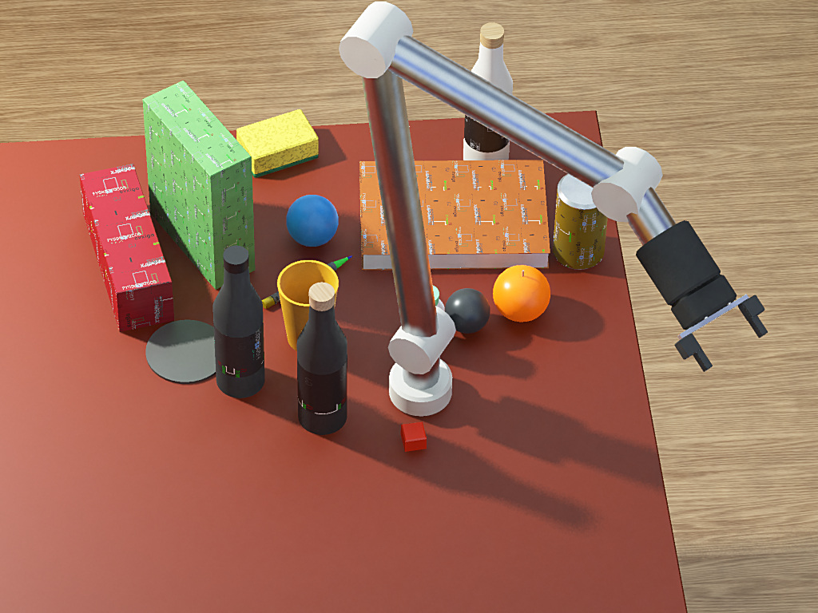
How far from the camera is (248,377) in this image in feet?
12.75

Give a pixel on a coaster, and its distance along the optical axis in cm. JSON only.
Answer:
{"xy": [182, 352], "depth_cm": 395.6}

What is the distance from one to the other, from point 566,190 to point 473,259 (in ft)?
0.52

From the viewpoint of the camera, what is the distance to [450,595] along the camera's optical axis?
3.73m

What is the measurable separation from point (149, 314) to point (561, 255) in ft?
1.73

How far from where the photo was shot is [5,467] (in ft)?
12.60

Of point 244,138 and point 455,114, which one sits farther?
point 455,114

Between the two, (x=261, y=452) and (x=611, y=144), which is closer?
(x=261, y=452)

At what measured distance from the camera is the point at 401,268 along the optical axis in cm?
373.1

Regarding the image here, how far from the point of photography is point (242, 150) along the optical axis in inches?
153.46

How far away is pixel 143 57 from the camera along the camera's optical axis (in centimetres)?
558.1

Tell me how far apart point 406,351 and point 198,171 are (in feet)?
1.13

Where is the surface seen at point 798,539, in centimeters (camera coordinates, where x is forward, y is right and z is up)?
(491.7, 60.1, -36.0)

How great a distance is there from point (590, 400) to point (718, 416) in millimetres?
1185

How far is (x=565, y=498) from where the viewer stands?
12.540 feet

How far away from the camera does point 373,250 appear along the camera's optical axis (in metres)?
4.04

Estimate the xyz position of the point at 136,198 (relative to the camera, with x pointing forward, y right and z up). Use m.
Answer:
(4.028, -0.344, 0.137)

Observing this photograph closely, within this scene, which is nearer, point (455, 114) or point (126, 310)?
point (126, 310)

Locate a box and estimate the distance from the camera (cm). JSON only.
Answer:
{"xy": [197, 179], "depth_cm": 391.2}
